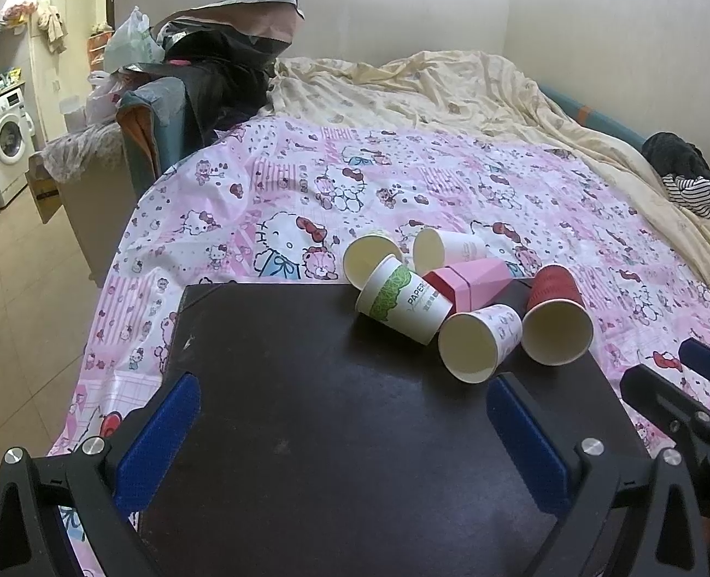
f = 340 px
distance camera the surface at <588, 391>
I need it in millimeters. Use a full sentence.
The distance from the camera to the surface at <588, 391> is 315 mm.
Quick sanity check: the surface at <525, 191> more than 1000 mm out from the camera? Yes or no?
No
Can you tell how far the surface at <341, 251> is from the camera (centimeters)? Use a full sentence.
The depth of the surface at <341, 251> is 46 cm.
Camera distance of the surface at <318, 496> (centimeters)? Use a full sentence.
Relative to the camera, the surface at <318, 496> sits at a depth of 22 cm.
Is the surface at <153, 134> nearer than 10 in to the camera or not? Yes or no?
No
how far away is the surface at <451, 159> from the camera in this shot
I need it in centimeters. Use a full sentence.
The estimated depth of the surface at <451, 159> from the camera is 73 cm.
